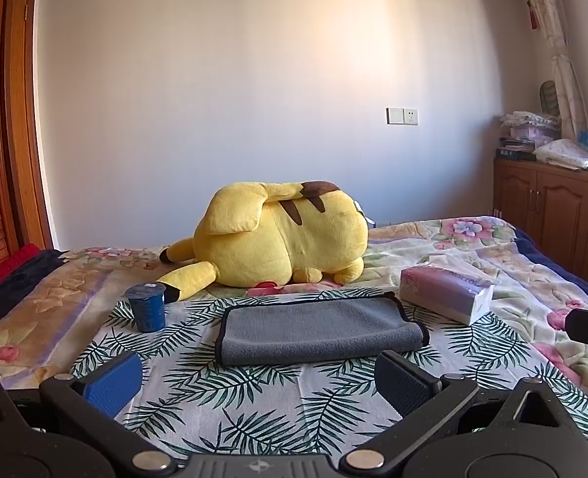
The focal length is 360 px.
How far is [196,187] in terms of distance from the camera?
1763mm

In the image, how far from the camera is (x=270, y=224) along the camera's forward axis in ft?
2.535

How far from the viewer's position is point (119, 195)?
1.727 meters

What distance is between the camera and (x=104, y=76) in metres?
1.552

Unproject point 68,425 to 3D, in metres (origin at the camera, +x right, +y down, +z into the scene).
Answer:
(-0.053, 0.043, 0.065)

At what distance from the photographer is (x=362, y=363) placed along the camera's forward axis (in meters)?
0.457

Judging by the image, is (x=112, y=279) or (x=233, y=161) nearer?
(x=112, y=279)

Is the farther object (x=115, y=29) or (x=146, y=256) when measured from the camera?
(x=115, y=29)

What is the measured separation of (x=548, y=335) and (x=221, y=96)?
1.641m

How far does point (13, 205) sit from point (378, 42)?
1.756m

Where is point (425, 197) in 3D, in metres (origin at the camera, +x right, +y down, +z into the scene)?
(0.714, -0.230, 1.874)

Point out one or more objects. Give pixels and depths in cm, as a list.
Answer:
- grey towel (315,330): 52.9 cm
- socket plate (398,118): 176.0 cm
- blue cup (146,307): 53.1 cm
- leaf-print cloth (253,395): 39.5 cm
- wooden door (22,128): 140.9 cm
- tissue pack (446,294): 56.3 cm

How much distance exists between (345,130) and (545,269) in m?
1.213

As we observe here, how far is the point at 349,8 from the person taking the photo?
5.213 ft

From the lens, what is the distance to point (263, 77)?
1654 millimetres

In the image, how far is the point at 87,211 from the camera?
5.664 ft

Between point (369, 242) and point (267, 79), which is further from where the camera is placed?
point (267, 79)

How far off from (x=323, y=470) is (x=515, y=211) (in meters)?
2.028
